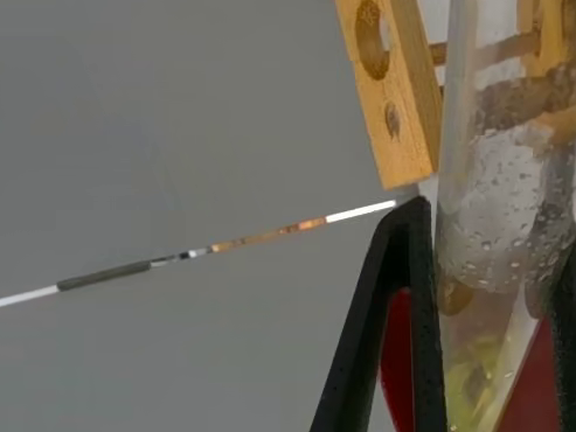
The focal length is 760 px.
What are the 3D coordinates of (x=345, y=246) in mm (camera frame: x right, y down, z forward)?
(33, 18, 425)

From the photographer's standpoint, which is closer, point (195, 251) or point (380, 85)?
point (380, 85)

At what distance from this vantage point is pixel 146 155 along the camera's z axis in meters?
0.41

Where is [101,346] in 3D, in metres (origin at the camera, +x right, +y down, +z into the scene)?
(-0.091, 0.066, 0.397)

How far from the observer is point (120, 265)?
0.40 meters

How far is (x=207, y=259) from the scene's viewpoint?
1.342 ft

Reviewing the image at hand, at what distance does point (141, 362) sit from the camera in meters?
0.40

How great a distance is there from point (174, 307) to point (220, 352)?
3.3cm

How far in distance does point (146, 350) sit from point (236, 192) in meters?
0.09

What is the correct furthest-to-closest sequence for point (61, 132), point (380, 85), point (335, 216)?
point (335, 216) > point (61, 132) > point (380, 85)

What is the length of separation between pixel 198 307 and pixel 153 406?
0.180ft

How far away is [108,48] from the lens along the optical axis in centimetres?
40.4

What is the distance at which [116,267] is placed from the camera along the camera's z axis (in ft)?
1.31

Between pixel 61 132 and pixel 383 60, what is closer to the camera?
pixel 383 60

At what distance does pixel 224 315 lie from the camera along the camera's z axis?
1.344ft

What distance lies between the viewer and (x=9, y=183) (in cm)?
39.2

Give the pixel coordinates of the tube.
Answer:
(547, 106)

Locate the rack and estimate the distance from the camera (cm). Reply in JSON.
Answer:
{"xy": [383, 23], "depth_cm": 21.5}

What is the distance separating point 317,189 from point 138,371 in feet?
0.44
